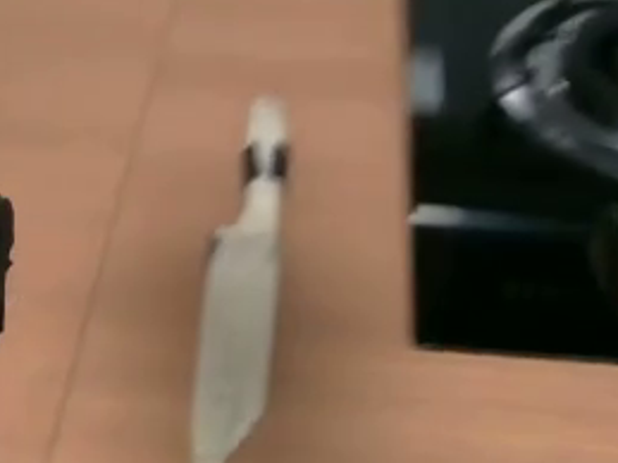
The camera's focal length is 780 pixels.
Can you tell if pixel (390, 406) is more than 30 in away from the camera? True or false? false
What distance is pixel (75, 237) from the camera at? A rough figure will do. approx. 0.49 m
